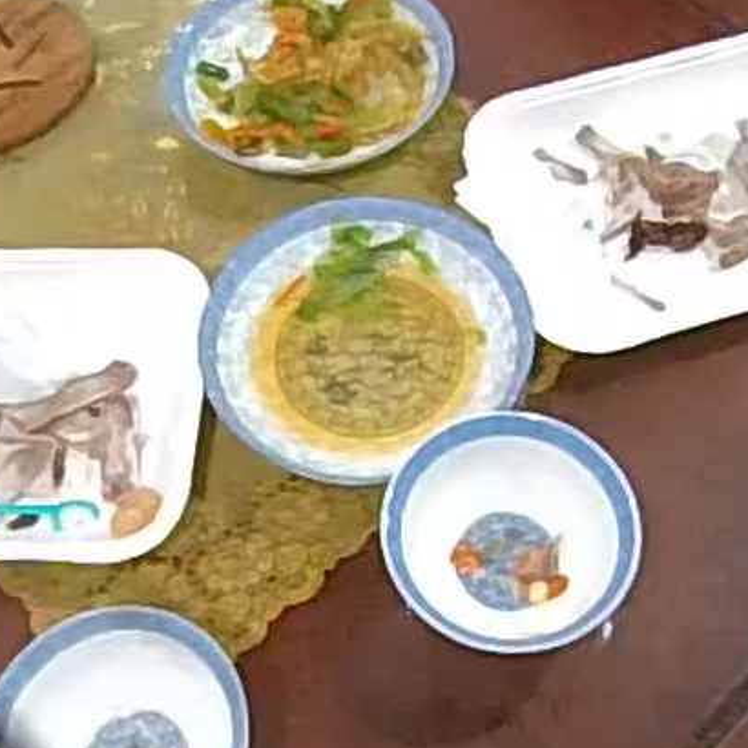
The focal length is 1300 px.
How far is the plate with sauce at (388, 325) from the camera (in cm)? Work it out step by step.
Edges: (199, 342), (536, 342)
Real size ≈ 18.6 cm
Apparent size = 536 - 199 = 337 px
Depth = focal length × real size / apparent size = 1300 × 18.6 / 337 = 71.8 cm
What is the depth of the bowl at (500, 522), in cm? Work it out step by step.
Edges: (379, 533), (643, 533)
Real size ≈ 12.7 cm
Apparent size = 643 - 379 = 264 px
Depth = focal length × real size / apparent size = 1300 × 12.7 / 264 = 62.5 cm
